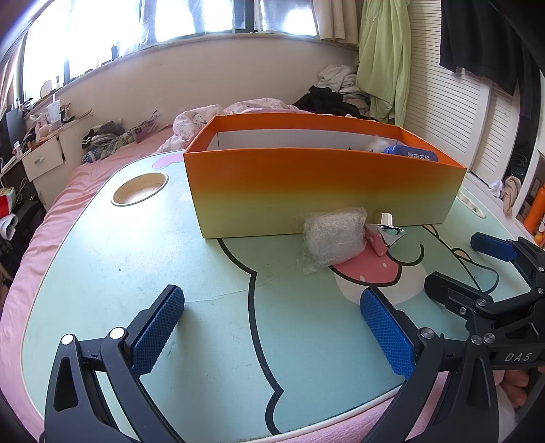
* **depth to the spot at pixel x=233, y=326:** 0.103 m
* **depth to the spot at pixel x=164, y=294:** 0.092 m
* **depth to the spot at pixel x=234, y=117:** 0.206 m
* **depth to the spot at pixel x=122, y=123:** 0.961 m
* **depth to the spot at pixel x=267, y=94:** 1.147 m
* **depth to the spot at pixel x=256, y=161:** 0.116 m
